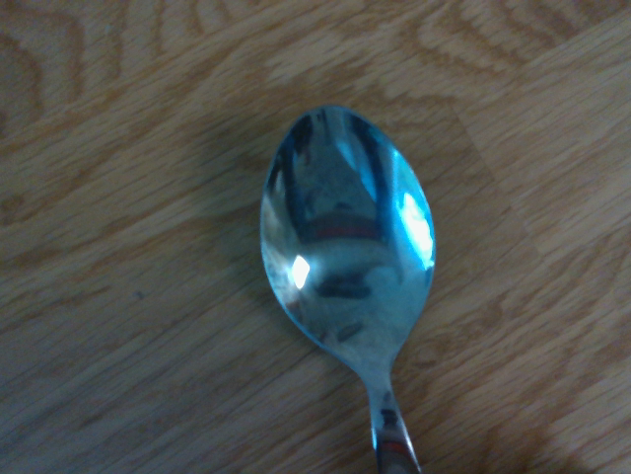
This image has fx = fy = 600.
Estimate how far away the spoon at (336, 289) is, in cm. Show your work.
Real size ≈ 3.7 cm
Edges: (272, 289), (429, 289)
Apparent size = 429 − 272 = 157 px
Distance = focal length × real size / apparent size = 600 × 3.7 / 157 = 14.1 cm
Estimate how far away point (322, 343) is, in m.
0.144
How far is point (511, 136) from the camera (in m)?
0.162
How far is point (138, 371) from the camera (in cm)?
15.5
